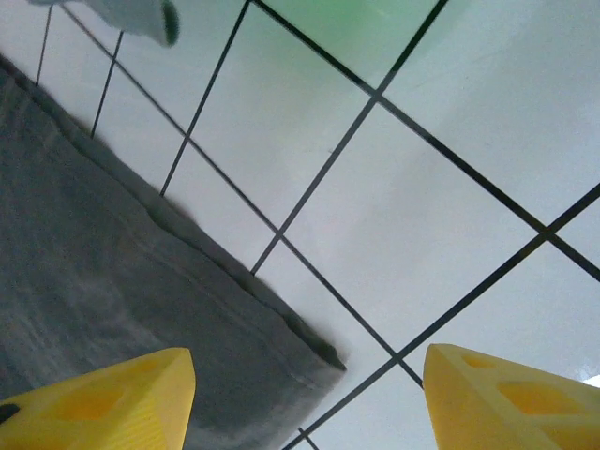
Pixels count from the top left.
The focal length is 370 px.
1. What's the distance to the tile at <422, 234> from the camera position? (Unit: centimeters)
About 18.5 cm.
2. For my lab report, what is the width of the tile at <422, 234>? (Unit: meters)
About 0.094 m.
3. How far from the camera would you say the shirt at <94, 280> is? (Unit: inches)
About 12.9 in.
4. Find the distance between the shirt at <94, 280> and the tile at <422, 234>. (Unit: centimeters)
About 28.6 cm.
